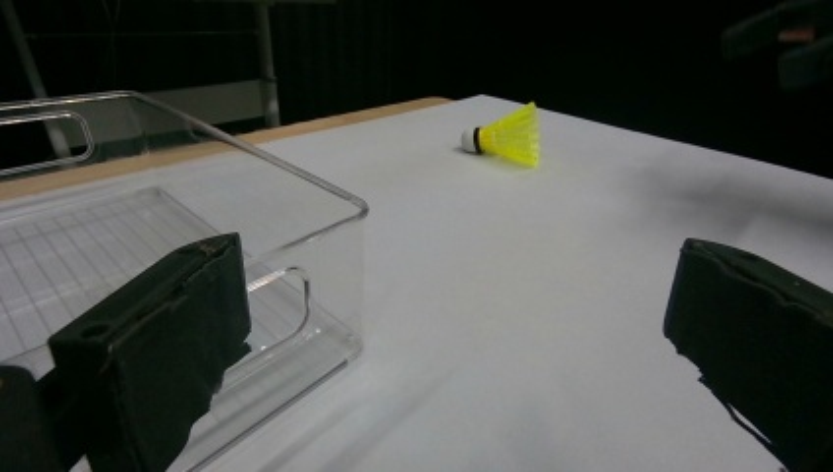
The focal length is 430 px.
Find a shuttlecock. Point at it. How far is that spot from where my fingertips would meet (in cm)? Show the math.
Where the fingertips would meet: pixel (453, 264), depth ≈ 11.4 cm
Shuttlecock: pixel (505, 134), depth ≈ 44.5 cm
Ahead = object depth - fingertip depth = 44.5 - 11.4 = 33.1 cm
Right of the fingertips ≈ 8.3 cm
Down from the fingertips ≈ -11.3 cm
Distance = √(ahead² + right² + down²) = √(33.1² + 8.3² + (-11.3)²) = 35.9 cm
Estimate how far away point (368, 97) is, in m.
2.27
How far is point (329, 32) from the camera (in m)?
2.05
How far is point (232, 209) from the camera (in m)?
0.26
